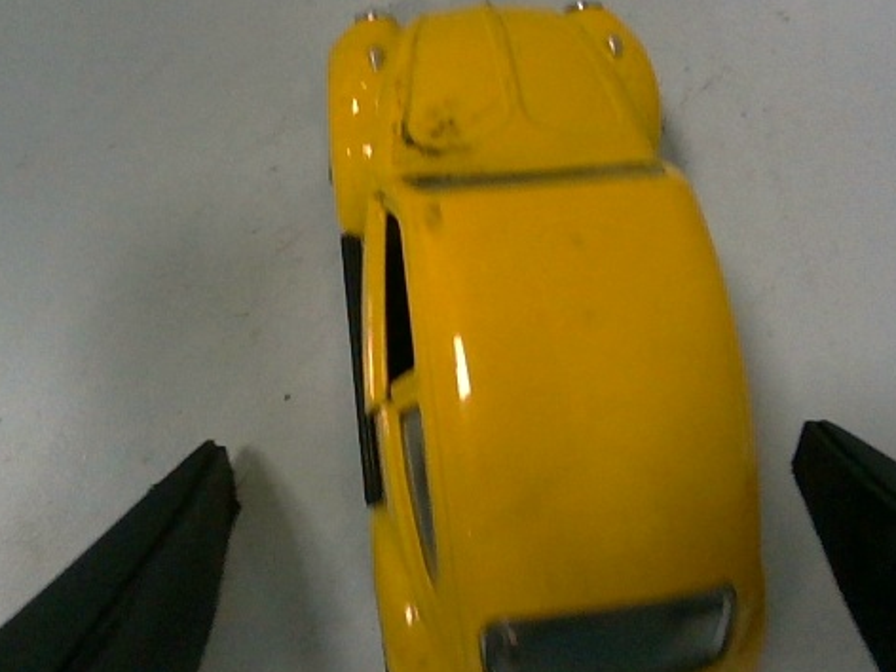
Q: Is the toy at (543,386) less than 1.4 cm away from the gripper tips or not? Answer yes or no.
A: no
